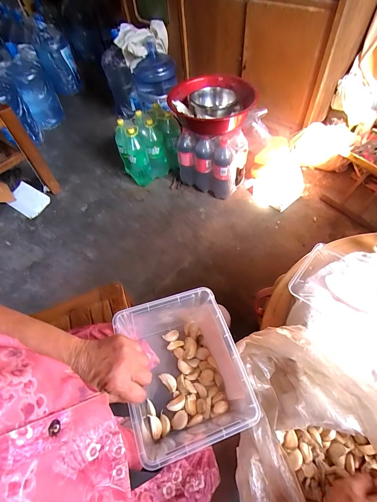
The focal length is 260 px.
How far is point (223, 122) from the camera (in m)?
1.10
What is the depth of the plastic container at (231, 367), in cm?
41.4
